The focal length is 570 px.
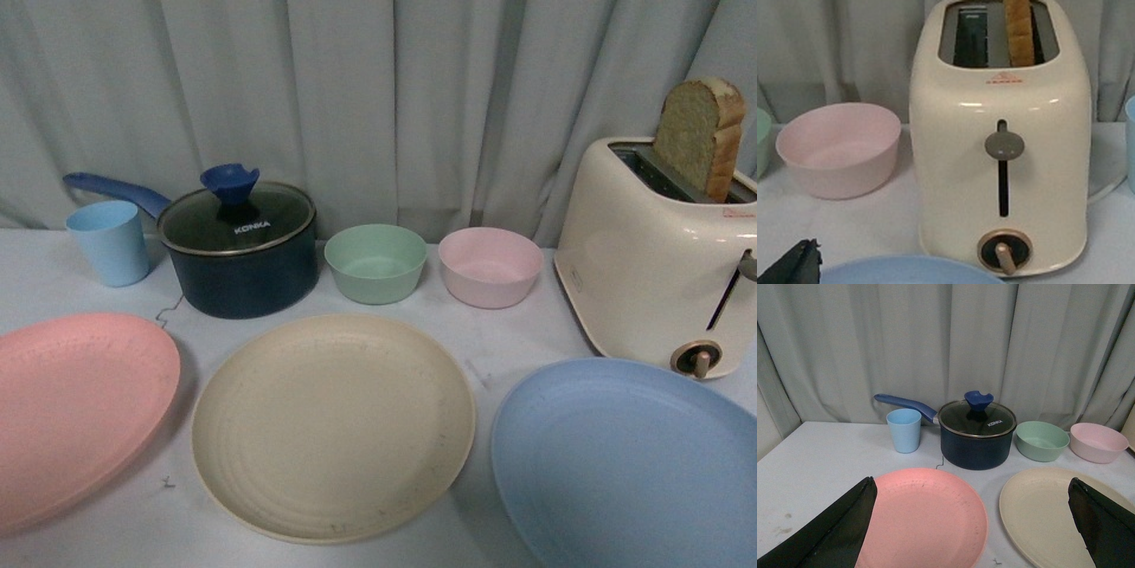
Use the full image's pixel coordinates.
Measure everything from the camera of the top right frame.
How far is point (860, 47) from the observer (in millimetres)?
567

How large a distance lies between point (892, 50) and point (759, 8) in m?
0.136

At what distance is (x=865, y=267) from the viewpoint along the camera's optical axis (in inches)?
17.03

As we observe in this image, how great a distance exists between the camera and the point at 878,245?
1.599ft

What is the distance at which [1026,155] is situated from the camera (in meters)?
0.369

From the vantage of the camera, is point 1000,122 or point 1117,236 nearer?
point 1000,122

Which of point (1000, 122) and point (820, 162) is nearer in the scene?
point (1000, 122)

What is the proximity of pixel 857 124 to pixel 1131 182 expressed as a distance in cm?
28.4

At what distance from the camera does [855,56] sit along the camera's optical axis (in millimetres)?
576

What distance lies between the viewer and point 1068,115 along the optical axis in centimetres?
36.6

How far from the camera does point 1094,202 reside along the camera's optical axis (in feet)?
1.683

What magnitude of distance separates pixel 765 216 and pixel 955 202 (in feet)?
0.710

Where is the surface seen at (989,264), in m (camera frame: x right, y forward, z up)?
(0.032, 0.420, -0.090)

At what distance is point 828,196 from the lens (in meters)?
0.536

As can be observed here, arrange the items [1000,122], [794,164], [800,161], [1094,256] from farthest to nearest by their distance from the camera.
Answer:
[800,161], [794,164], [1094,256], [1000,122]

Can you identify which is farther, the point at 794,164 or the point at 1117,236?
the point at 794,164

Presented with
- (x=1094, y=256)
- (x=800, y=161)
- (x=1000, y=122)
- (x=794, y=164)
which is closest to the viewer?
(x=1000, y=122)

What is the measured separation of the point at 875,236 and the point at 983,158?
0.541ft

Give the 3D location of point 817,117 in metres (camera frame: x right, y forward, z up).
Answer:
(-0.132, 0.594, 0.026)

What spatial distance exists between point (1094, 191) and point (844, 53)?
28.5 centimetres

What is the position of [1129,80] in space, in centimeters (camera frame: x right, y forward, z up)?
(19.4, 58.3, 6.5)

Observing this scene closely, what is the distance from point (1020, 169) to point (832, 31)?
27.9 centimetres

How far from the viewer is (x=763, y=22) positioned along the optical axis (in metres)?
0.570
